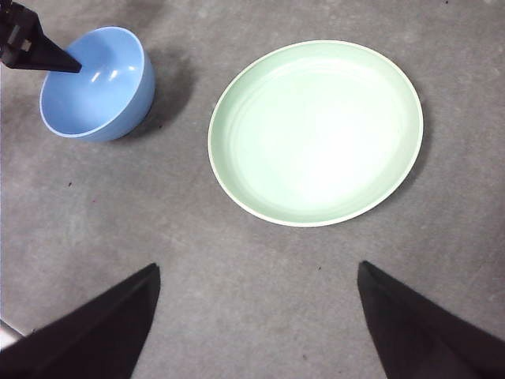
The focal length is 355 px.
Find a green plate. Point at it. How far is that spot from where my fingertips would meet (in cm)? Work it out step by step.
Where the fingertips would meet: at (261, 274), depth: about 12.3 cm
Green plate: at (316, 131), depth: about 35.4 cm
Ahead = object depth - fingertip depth = 35.4 - 12.3 = 23.1 cm
Right of the fingertips: about 5.7 cm
Down from the fingertips: about -8.6 cm
Total distance = sqrt(ahead^2 + right^2 + down^2) = sqrt(23.1^2 + 5.7^2 + (-8.6)^2) = 25.3 cm
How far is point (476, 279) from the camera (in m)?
0.277
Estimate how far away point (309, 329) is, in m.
0.291
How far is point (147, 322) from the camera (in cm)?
11.1
